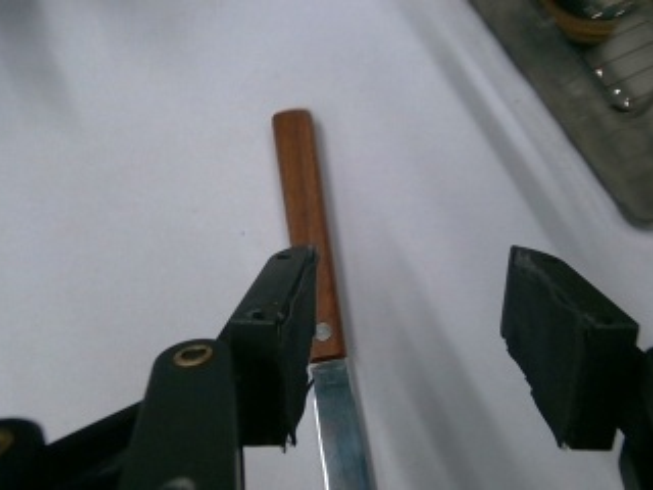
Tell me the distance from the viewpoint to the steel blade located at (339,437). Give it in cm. 14.5
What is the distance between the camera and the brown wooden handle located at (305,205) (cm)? 16.7
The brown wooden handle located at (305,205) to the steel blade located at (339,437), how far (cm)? 8.2
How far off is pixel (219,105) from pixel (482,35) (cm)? 12.0
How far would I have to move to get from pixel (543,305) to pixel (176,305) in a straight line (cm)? 13.3
